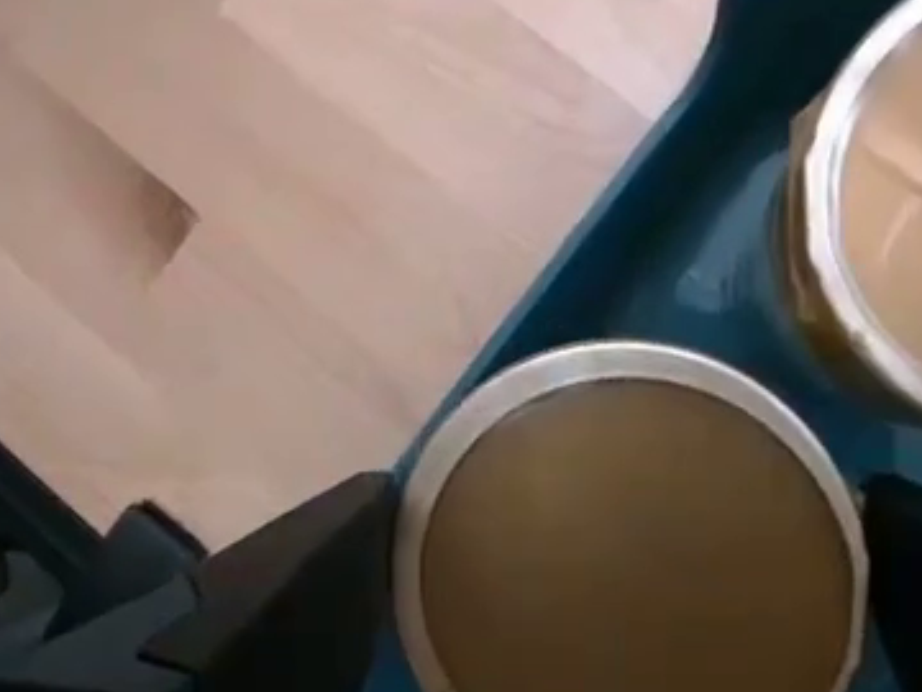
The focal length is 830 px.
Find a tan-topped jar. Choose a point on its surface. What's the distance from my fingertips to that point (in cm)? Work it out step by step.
Where the fingertips would meet: pixel (629, 501), depth ≈ 10.9 cm
Tan-topped jar: pixel (633, 572), depth ≈ 9.7 cm
Ahead = object depth - fingertip depth = 9.7 - 10.9 = -1.2 cm
Right of the fingertips ≈ -0.1 cm
Down from the fingertips ≈ 0.6 cm
Total distance = sqrt(ahead^2 + right^2 + down^2) = sqrt((-1.2)^2 + (-0.1)^2 + 0.6^2) = 1.3 cm
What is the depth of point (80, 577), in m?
0.236
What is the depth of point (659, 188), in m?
0.182
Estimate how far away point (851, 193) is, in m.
0.097
